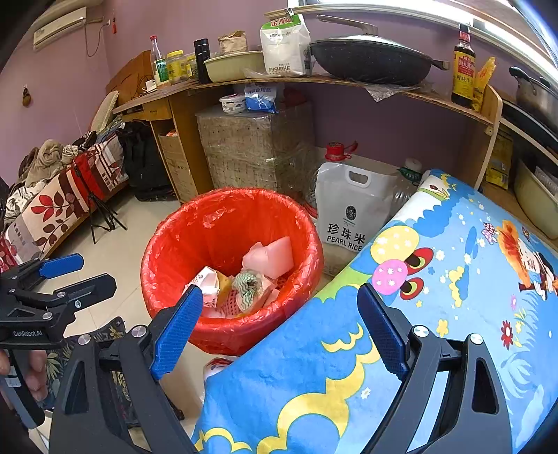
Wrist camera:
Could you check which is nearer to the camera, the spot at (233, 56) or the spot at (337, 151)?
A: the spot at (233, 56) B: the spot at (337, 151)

A

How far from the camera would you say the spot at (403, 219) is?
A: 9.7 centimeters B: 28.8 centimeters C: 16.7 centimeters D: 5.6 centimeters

B

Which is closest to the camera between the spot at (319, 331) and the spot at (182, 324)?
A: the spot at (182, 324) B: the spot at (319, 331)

A

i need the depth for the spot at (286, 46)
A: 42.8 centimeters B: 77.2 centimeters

A

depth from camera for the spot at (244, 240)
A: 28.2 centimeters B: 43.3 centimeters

B

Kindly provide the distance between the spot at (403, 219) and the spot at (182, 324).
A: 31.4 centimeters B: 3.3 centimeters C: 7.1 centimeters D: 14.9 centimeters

A

